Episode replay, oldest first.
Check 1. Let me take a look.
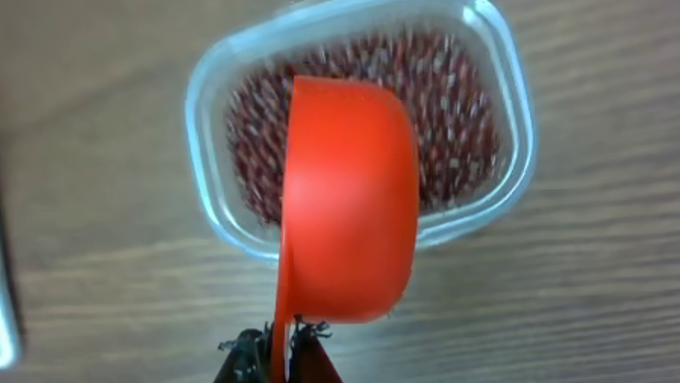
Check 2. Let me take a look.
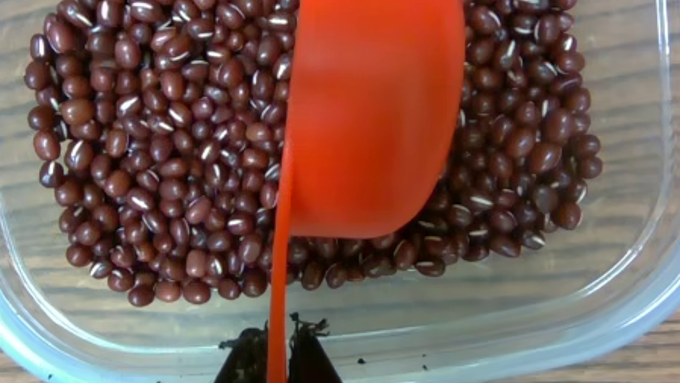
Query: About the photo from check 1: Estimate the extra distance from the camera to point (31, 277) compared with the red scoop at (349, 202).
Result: 0.24 meters
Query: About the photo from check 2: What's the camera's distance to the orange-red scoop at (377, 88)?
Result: 0.09 meters
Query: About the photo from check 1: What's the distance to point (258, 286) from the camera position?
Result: 0.31 meters
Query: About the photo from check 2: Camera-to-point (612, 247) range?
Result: 0.17 meters
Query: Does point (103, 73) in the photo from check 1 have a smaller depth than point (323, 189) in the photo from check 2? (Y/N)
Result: N
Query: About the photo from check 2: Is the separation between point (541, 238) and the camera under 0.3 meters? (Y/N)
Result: Y
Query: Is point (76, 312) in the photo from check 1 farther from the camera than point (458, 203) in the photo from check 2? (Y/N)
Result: Y
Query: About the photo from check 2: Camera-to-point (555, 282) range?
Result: 0.18 meters
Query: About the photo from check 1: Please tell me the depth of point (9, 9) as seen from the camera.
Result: 0.33 meters
